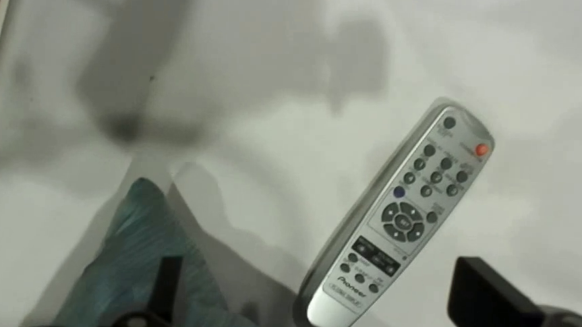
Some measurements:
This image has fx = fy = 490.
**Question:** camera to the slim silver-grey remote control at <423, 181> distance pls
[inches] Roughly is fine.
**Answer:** 12 in.

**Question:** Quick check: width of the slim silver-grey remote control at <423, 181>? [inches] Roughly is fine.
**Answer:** 2 in.

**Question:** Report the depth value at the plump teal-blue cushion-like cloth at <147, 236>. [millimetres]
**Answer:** 257 mm.

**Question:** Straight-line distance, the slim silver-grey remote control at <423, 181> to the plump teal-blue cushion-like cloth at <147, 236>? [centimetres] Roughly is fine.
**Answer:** 17 cm.

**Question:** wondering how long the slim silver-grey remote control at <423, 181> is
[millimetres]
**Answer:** 165 mm.

